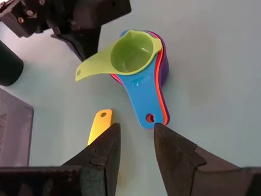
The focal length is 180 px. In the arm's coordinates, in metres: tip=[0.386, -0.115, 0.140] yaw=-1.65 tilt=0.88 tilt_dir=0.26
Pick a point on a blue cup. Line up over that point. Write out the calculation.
Blue cup: pixel (143, 97)
Spot straight below the gripper: (171, 160)
Gap right in the image ≈ -0.015 m
Gap up in the image ≈ 0.063 m
Image right, in the arm's axes = (cos(yaw), sin(yaw)) = (cos(-1.65), sin(-1.65)) = (-0.079, -0.997)
Image up, in the arm's axes = (-sin(yaw), cos(yaw)) = (0.997, -0.079)
Move = gap right · image right + gap up · image up = -0.015 · (-0.079, -0.997) + 0.063 · (0.997, -0.079) = (0.064, 0.010) m
New position = tip + move = (0.386, -0.115) + (0.064, 0.010) = (0.450, -0.105) m
Distance to move = √(0.064² + 0.010²) = 0.065 m
Lined up already (within 0.02 m)? 0.065 ≥ 0.02, so no
